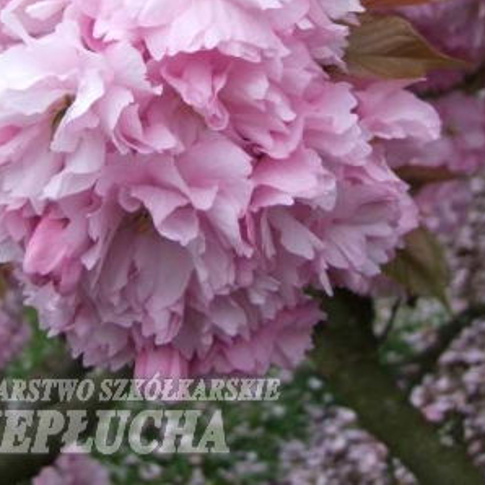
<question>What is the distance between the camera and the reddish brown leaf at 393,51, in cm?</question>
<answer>44.2</answer>
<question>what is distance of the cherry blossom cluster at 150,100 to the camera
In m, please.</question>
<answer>0.395</answer>
